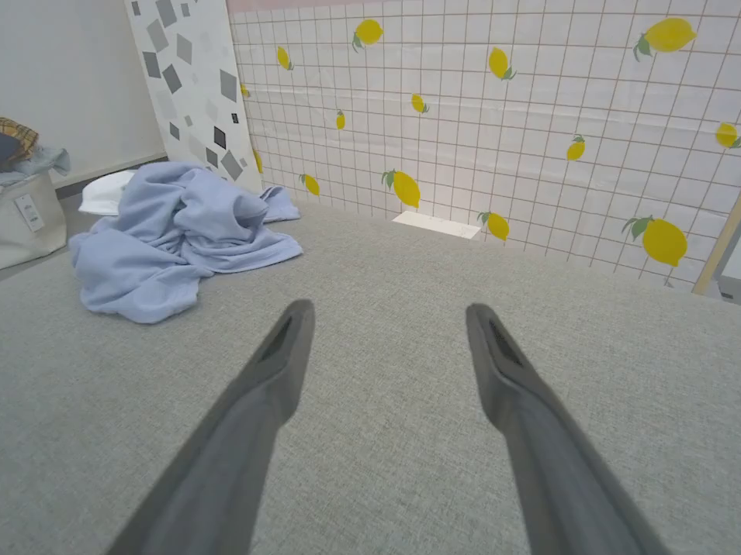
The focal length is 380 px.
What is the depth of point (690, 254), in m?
0.729
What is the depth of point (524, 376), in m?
0.080
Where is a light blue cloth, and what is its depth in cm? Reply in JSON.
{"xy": [185, 233], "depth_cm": 36.6}
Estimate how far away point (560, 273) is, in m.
0.361
